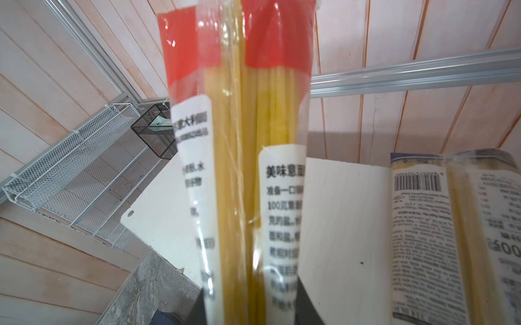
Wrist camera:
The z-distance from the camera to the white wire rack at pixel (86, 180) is 591 mm.
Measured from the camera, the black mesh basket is 620 mm away.
